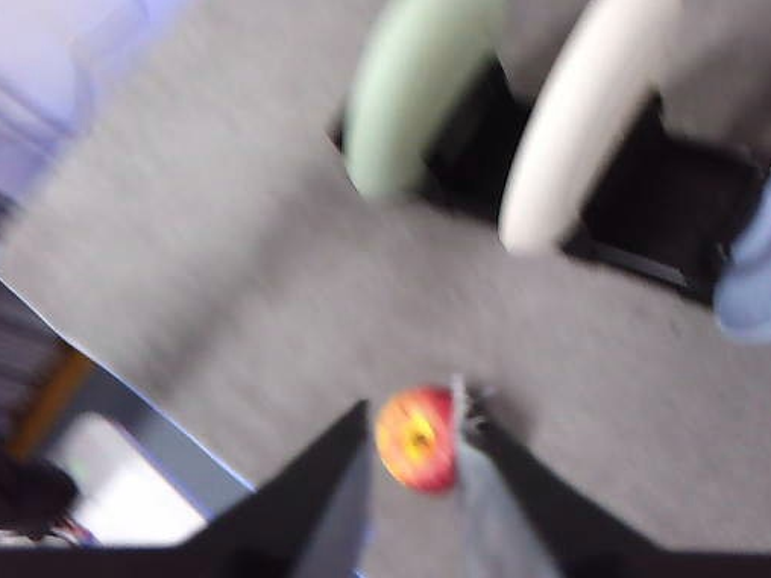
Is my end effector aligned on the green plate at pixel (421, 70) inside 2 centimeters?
No.
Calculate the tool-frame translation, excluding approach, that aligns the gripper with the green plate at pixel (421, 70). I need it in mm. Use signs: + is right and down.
(4, -40)
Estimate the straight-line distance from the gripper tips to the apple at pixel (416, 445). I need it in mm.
316
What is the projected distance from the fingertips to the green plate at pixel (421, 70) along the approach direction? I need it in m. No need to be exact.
0.39
